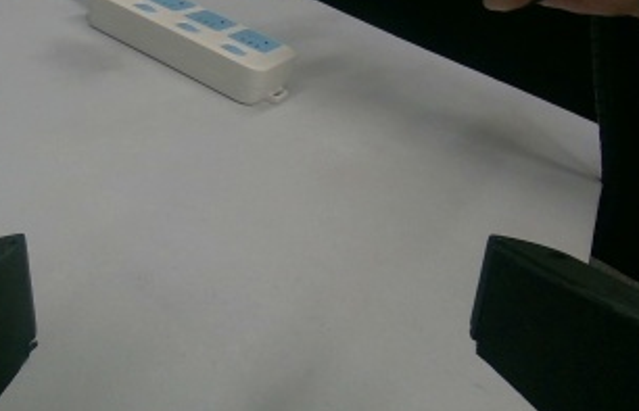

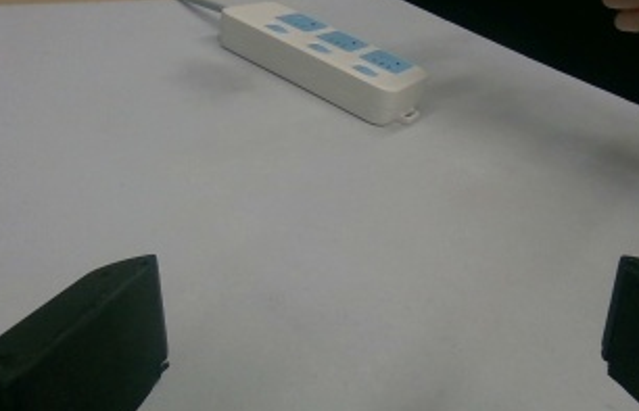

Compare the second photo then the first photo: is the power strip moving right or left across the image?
left
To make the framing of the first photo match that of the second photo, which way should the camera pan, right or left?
left
